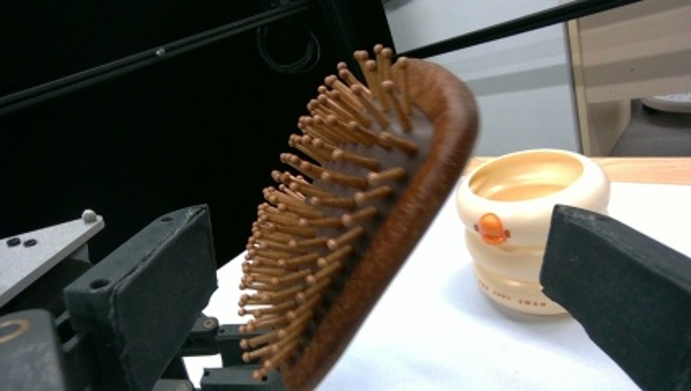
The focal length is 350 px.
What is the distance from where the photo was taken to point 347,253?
4.53 inches

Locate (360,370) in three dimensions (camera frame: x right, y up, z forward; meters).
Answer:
(0.014, -0.139, 0.281)

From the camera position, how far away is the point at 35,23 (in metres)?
0.987

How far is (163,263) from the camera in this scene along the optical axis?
71mm

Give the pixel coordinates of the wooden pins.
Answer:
[326,202]

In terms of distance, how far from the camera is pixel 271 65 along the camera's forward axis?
140.9 centimetres

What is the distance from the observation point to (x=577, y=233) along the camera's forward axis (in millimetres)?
83

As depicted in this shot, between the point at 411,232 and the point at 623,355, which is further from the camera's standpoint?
the point at 411,232

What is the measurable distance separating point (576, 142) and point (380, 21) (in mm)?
878

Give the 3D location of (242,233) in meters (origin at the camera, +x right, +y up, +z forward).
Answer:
(-0.410, -0.151, 1.426)

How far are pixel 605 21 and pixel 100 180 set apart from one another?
168.5 centimetres

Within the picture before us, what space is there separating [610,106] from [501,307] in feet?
5.168

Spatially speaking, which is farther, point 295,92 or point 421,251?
point 295,92

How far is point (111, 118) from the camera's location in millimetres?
1109

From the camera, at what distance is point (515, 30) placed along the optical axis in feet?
3.287

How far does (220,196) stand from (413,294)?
3.826 feet

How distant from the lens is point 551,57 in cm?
124.5

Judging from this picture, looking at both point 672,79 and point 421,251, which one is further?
point 672,79
